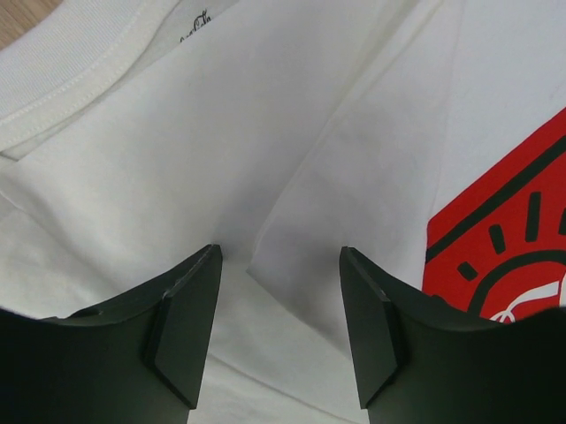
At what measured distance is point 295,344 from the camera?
0.165 meters

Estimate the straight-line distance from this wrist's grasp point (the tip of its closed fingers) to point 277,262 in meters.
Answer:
0.006

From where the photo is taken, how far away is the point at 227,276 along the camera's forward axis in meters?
0.152

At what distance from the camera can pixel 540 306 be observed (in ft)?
0.574

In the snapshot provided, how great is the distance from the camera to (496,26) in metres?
0.137

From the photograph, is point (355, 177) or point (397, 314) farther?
point (355, 177)

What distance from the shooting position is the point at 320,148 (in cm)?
14.2

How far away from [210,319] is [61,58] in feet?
0.356

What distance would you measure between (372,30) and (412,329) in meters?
0.114

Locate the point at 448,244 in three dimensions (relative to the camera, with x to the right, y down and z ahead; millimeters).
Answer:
(77, 15, 160)

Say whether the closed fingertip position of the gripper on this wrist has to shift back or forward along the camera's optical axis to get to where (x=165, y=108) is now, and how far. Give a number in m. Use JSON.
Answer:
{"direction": "back", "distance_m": 0.018}

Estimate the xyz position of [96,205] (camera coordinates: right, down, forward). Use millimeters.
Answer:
(-75, -2, 138)

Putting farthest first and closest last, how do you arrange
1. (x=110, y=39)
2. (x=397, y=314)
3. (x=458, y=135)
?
(x=458, y=135), (x=110, y=39), (x=397, y=314)

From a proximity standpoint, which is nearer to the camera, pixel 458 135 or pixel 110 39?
pixel 110 39

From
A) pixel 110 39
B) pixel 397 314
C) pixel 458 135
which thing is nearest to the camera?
pixel 397 314

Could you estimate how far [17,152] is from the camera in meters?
0.129

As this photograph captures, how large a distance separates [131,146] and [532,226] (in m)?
0.182

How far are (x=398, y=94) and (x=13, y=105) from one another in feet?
0.479

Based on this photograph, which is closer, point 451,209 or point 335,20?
point 335,20

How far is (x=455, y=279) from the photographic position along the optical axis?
6.51 inches

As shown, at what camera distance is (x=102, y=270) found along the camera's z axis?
0.477ft

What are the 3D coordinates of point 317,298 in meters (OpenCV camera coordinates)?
(0.015, 0.040, 0.160)

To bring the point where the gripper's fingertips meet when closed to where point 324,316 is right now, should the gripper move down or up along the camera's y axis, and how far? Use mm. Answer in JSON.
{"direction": "down", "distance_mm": 32}

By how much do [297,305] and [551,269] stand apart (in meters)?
0.127

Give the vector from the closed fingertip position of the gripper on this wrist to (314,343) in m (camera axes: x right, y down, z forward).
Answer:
(0.017, 0.045, 0.017)

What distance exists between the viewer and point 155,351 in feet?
0.246

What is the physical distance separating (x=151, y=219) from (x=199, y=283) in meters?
0.045
